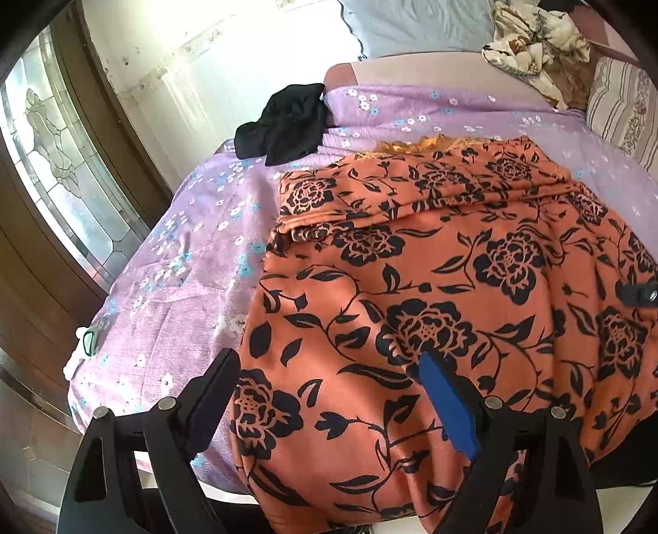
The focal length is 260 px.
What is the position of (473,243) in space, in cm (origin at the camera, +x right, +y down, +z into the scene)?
(12.9, -2.2, 20.3)

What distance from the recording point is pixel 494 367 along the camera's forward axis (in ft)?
0.427

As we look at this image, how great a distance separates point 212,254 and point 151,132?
107.0 cm

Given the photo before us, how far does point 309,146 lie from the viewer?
538 mm

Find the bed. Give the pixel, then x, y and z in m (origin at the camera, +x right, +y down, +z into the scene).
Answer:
[183, 254], at (-0.247, -0.025, 0.385)

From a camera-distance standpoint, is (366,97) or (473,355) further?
(366,97)

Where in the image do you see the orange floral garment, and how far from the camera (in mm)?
[432, 278], 197 mm

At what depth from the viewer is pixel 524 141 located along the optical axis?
31.8 cm

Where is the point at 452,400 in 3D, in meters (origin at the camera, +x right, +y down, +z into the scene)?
(0.044, 0.047, 0.074)

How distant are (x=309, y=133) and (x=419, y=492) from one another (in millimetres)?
670

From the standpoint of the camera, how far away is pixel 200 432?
2.47 inches

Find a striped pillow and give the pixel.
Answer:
(619, 108)

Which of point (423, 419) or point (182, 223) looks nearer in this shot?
point (423, 419)

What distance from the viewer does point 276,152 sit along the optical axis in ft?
1.797

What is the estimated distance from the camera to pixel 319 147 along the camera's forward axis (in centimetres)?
53.9

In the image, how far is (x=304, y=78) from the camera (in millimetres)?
763

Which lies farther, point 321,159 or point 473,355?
point 321,159

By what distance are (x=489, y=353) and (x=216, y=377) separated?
159 mm

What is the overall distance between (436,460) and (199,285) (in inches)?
11.98

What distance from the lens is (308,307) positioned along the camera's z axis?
0.682ft
